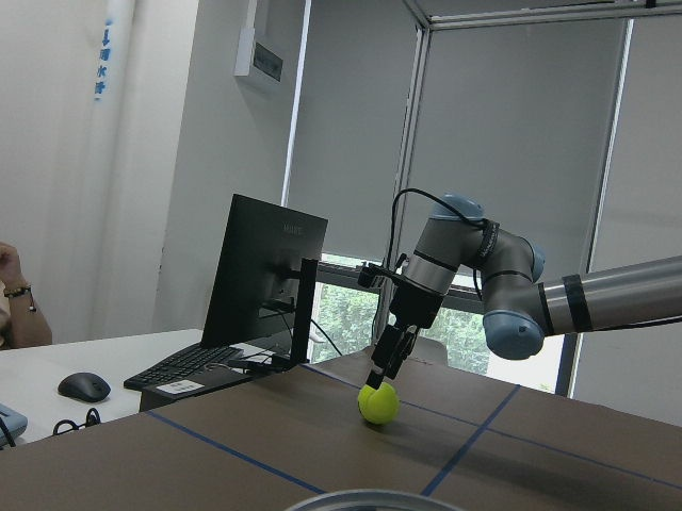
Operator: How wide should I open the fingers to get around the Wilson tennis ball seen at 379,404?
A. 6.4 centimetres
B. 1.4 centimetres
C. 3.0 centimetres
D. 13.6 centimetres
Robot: A
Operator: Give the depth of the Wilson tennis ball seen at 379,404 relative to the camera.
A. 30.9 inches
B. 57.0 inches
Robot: A
